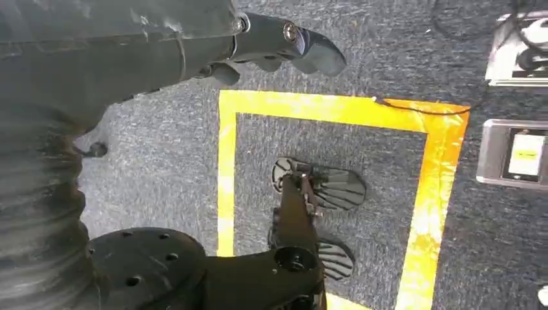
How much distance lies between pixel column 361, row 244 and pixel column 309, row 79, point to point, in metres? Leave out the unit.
0.383
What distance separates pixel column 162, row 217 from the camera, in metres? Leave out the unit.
0.950
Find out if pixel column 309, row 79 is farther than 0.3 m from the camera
yes
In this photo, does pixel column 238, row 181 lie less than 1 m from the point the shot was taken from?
yes
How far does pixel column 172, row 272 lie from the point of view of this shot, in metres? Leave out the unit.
0.190
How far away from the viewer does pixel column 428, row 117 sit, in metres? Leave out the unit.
0.510
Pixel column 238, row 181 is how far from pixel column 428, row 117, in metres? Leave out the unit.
0.483
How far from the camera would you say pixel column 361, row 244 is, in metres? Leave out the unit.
0.609
